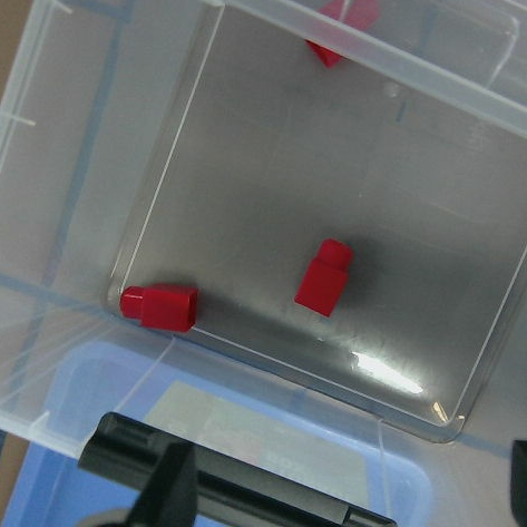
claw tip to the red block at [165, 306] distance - 28.1 cm
